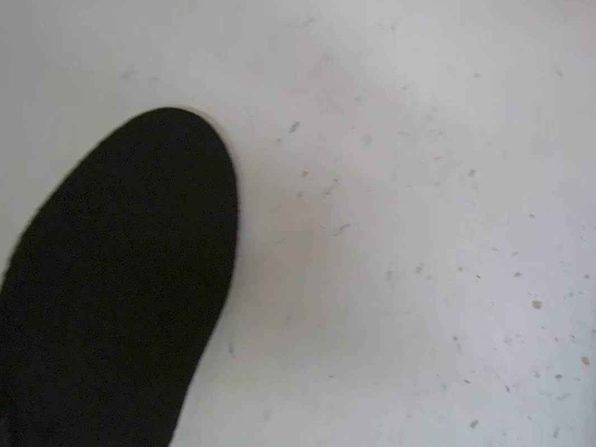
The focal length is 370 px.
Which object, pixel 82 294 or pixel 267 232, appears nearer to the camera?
pixel 82 294

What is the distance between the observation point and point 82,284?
15.5cm

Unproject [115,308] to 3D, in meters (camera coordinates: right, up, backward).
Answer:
(-0.073, -0.033, -0.156)

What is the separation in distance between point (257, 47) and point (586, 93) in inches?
9.24

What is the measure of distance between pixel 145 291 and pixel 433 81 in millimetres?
194

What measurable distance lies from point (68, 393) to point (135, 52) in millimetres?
143

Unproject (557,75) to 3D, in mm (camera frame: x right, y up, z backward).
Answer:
(184, 97, -258)

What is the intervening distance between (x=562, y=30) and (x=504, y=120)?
0.329ft

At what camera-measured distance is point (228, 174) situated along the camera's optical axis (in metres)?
0.181

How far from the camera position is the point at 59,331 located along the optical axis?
149 mm

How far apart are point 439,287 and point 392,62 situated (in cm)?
12.6

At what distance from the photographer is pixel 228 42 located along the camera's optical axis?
20.3 centimetres

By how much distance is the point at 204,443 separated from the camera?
5.95 inches

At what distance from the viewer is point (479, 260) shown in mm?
204

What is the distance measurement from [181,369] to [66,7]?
16.1 cm

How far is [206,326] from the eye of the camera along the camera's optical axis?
0.162 meters

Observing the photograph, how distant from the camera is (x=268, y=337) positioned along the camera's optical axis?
0.549 ft

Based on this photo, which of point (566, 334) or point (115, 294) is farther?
point (566, 334)

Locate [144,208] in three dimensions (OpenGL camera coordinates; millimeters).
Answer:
(-65, 5, -169)

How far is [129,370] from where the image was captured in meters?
0.150

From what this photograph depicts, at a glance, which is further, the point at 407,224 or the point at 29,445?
the point at 407,224
